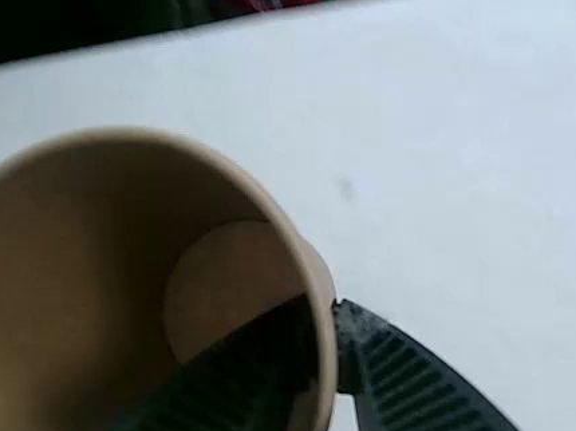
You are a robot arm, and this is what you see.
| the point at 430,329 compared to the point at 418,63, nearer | point at 430,329 |
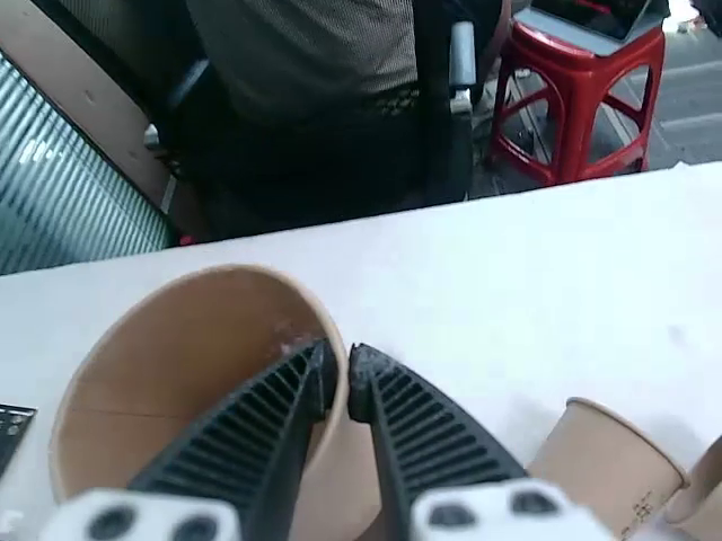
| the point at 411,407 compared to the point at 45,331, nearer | point at 411,407 |
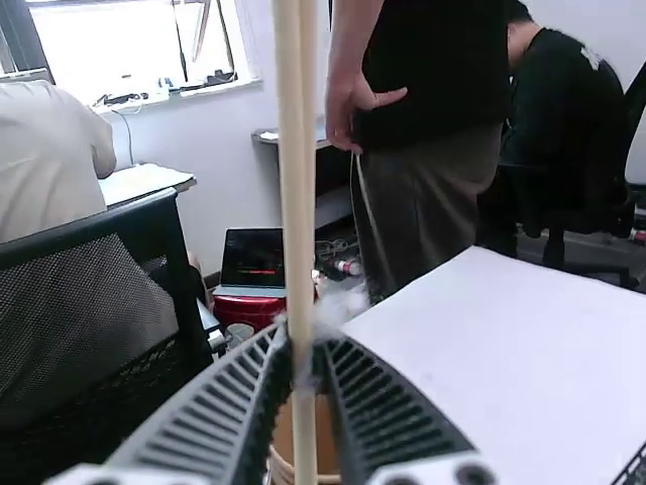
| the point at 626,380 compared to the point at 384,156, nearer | point at 626,380 |
